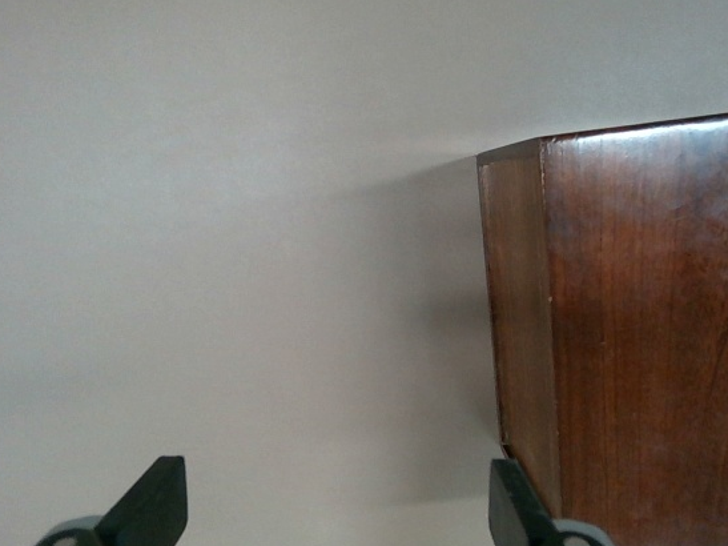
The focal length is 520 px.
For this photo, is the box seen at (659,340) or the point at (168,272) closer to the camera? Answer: the box seen at (659,340)
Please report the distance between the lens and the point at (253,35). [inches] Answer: 21.5 in
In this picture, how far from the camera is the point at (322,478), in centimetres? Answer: 62.6 cm
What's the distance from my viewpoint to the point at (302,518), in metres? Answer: 0.635 m
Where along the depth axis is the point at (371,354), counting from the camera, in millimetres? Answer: 600 mm
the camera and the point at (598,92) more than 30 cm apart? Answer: yes
